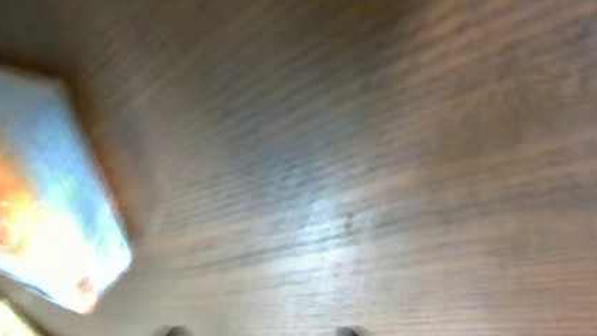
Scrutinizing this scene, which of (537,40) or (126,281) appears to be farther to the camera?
(126,281)

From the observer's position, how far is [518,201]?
0.085m

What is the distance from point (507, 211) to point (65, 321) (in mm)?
269

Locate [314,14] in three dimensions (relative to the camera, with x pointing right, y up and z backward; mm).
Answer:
(2, 25, -76)

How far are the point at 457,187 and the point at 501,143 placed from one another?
1.3 centimetres

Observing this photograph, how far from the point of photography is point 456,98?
7.7cm

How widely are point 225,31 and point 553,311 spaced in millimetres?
88

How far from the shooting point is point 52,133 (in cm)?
11.2

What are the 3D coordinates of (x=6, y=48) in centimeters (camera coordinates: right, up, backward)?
(-7.6, 3.1, -11.4)

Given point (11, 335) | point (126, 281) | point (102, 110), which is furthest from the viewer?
point (11, 335)

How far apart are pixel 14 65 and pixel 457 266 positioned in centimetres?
12.2

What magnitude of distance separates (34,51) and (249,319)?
10.9 cm

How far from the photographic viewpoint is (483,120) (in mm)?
78

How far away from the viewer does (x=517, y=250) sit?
9.3 centimetres

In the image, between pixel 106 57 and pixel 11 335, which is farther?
pixel 11 335

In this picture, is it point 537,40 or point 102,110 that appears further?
point 102,110

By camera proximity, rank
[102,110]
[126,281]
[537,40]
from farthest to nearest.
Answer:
[126,281], [102,110], [537,40]

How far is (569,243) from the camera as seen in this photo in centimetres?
8.7

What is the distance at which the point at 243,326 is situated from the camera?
6.55 inches

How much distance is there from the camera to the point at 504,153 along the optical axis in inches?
3.15

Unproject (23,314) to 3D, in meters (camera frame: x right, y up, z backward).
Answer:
(-0.192, -0.102, -0.299)

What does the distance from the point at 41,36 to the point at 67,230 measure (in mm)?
53

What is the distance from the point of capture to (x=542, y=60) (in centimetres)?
6.8
